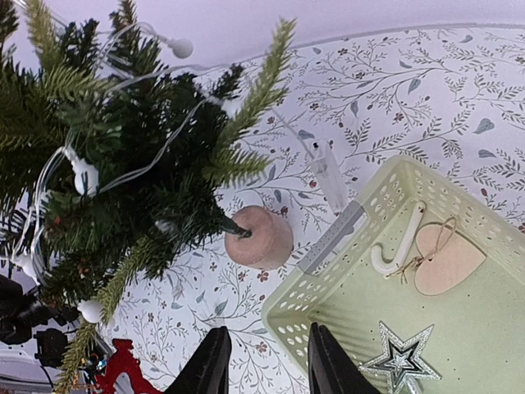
If this photo were printed across a two-page spread, which page would the white curved ornament @ column 385, row 268 be on, left or right?
right
If this photo were rotated 180 degrees, which would then sit nearer the bottom edge, the white curved ornament @ column 385, row 268 or the silver star @ column 399, row 363?
the white curved ornament
In image coordinates where y increases downward, which object has the bigger y value: the white curved ornament @ column 385, row 268 or the silver star @ column 399, row 363?
the silver star
Should the camera pan left to bring the white curved ornament @ column 385, row 268 to the centre of the shot?
no
